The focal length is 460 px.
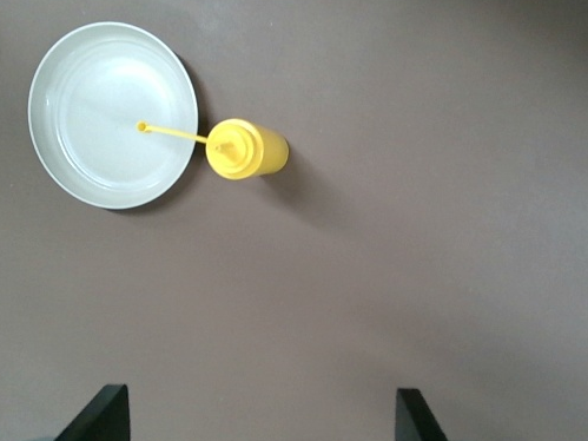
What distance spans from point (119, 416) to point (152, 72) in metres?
0.44

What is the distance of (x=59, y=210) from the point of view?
1.801ft

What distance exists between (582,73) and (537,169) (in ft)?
0.33

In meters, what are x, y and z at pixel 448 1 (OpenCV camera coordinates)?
(0.155, -0.220, 0.460)

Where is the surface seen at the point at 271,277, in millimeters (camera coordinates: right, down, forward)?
(-25, 65, 520)

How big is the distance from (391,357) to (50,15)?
549mm

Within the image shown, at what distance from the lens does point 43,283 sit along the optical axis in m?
0.56

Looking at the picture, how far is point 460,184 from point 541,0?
0.19 meters

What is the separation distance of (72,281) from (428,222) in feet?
1.40

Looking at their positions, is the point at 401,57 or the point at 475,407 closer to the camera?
the point at 401,57

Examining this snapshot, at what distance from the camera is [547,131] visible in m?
0.46

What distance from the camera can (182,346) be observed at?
0.55 meters

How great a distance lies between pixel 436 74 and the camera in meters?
0.47

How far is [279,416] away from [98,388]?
0.772 feet

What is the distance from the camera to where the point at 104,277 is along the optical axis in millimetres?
550

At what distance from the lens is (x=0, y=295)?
1.883 ft

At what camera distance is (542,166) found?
464 mm

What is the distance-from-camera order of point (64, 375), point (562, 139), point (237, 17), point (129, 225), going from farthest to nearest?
point (64, 375) → point (129, 225) → point (237, 17) → point (562, 139)

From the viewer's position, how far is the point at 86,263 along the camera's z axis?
1.810 ft

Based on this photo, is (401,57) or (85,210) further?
(85,210)

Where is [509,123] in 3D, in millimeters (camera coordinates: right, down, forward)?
(220, -99, 464)

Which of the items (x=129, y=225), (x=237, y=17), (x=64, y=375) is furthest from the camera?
(x=64, y=375)
